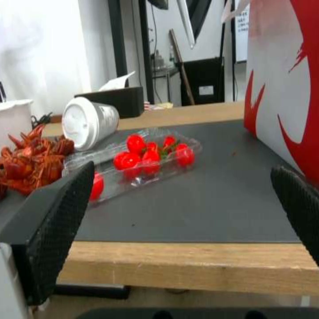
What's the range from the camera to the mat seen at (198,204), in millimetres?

Seen from the camera, the mat seen at (198,204) lies at a depth of 261 millimetres.

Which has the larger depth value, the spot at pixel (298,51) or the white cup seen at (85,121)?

Depth comparison of the spot at pixel (298,51) and the white cup seen at (85,121): the farther is the white cup seen at (85,121).

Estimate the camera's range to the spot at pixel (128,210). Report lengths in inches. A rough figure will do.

The camera sees the spot at pixel (128,210) at a depth of 11 inches.

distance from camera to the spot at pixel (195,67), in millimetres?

The camera sees the spot at pixel (195,67) at a depth of 2684 millimetres.

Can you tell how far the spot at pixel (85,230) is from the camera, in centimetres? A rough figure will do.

In this image, the depth of the spot at pixel (85,230) is roughly 25 centimetres.

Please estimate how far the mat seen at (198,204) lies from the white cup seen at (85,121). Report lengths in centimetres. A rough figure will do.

A string stretched from the mat seen at (198,204) to the white cup seen at (85,121) would measure 31 centimetres.

